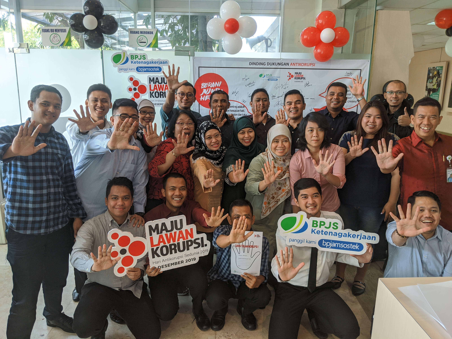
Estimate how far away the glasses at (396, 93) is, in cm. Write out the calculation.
Edge pixels: (386, 93), (405, 92)
Actual span ≈ 16.0 cm
Span in the image = sqrt((405 - 386)^2 + (93 - 92)^2) = 19 px
Focal length ≈ 350 px
Distance from the camera = focal length * actual span / span in the image = 350 * 16.0 / 19 = 294.7 cm
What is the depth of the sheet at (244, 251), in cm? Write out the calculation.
Edge pixels: (254, 231), (253, 275)
Actual span ≈ 30.7 cm
Span in the image = sqrt((254 - 253)^2 + (275 - 231)^2) = 44 px
Distance from the camera = focal length * actual span / span in the image = 350 * 30.7 / 44 = 244.2 cm
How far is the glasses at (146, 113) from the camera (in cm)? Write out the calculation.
Edge pixels: (138, 112), (155, 113)
Actual span ≈ 13.8 cm
Span in the image = sqrt((155 - 138)^2 + (113 - 112)^2) = 17 px
Distance from the camera = focal length * actual span / span in the image = 350 * 13.8 / 17 = 284.1 cm
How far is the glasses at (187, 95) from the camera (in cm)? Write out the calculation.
Edge pixels: (177, 94), (193, 95)
Actual span ≈ 13.7 cm
Span in the image = sqrt((193 - 177)^2 + (95 - 94)^2) = 16 px
Distance from the camera = focal length * actual span / span in the image = 350 * 13.7 / 16 = 299.7 cm
